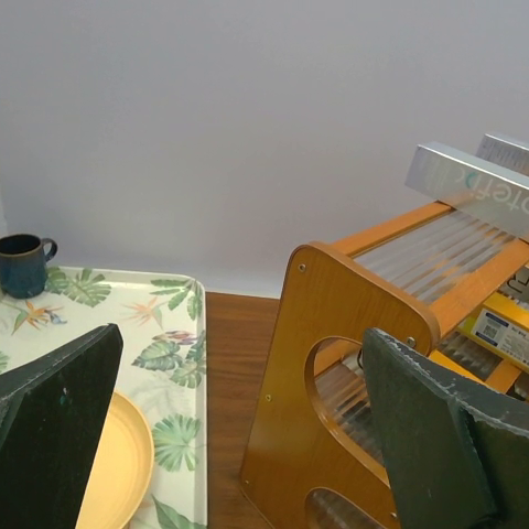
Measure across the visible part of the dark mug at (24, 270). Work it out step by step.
Actual size ≈ 9.4 cm
Edges: (24, 234), (24, 298)
Apparent size = 298 − 234 = 64 px
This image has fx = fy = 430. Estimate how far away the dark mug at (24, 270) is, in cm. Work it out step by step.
Distance from the camera = focal length × actual size / apparent size = 430 × 9.4 / 64 = 63.2 cm
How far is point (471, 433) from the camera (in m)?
0.076
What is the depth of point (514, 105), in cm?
61.7
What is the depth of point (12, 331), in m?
0.574
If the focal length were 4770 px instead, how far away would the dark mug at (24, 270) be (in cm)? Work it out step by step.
Distance from the camera = focal length × actual size / apparent size = 4770 × 9.4 / 64 = 700.6 cm
